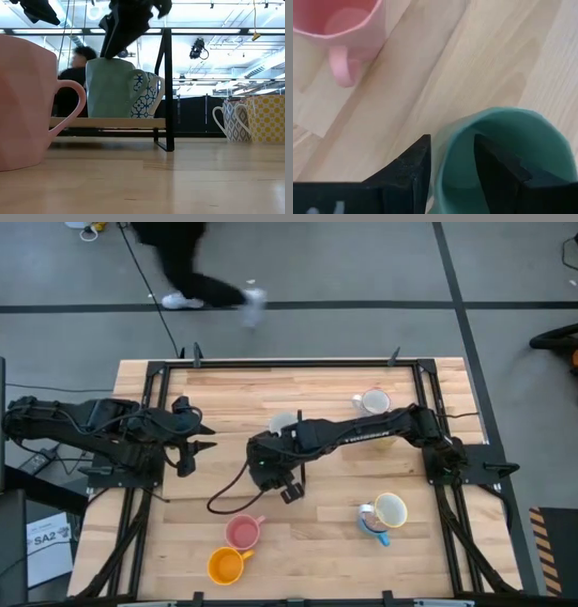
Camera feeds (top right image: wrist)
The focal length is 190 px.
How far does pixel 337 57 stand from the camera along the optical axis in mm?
157

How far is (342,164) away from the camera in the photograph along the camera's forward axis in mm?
225

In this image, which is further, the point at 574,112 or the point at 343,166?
the point at 574,112

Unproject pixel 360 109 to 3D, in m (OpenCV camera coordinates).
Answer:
(-0.091, 0.003, 0.232)

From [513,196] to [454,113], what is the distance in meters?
0.165

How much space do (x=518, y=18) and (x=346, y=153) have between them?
0.271 meters

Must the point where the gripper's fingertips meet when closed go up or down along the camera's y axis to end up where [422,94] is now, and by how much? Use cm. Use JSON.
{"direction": "up", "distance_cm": 3.5}

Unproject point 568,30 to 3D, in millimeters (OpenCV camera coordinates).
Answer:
(184, -105, 263)

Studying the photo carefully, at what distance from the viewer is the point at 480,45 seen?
233 mm

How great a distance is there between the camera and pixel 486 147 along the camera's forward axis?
0.085 metres

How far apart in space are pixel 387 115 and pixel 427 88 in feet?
0.195

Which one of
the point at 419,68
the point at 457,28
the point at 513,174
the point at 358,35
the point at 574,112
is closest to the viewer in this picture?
the point at 513,174

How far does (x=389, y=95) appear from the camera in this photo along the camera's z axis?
239 mm

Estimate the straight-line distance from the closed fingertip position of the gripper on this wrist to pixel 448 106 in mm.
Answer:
118

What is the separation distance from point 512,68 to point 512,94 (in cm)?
3.2

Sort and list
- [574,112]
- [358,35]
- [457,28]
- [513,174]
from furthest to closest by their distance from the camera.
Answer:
[574,112], [457,28], [358,35], [513,174]

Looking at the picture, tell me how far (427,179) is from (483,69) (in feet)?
0.576

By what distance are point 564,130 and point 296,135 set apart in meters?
0.352

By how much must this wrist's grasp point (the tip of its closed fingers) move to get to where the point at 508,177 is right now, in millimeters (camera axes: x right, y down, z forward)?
(14, 5, -44)

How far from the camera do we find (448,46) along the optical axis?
22.5 cm

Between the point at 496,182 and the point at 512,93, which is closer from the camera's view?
the point at 496,182

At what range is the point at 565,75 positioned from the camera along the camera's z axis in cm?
25.7

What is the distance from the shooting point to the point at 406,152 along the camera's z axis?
0.261 ft

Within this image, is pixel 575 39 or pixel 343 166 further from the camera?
pixel 575 39

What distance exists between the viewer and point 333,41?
0.478ft

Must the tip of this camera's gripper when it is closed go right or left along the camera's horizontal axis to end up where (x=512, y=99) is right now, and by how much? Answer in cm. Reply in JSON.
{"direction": "right", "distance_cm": 8.4}

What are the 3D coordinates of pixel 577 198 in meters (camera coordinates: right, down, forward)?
(0.029, 0.018, 0.038)
